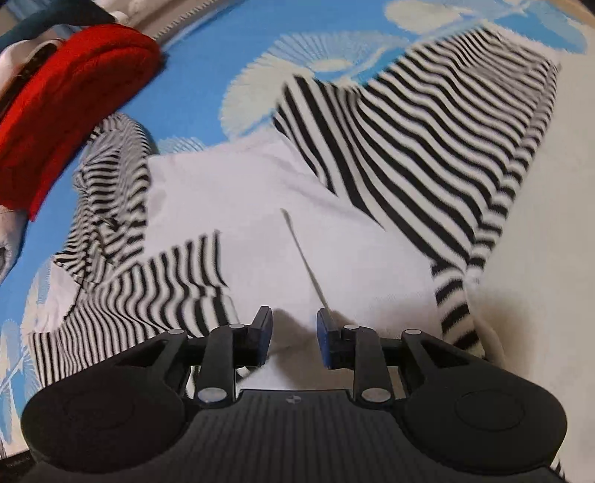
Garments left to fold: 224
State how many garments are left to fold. There are 224 garments left to fold.
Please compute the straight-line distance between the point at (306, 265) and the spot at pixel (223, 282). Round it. Around 7 cm.
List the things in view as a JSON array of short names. ["striped garment", "red knitted item", "blue patterned cloth", "black gripper"]
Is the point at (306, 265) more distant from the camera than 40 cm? no
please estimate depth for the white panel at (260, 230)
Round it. Roughly 22 cm from the viewpoint.
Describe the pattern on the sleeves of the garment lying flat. black and white stripes
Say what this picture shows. A black two-fingered gripper is held over a white garment with black-striped parts, which lies on a blue and pale patterned cloth near a red knitted item.
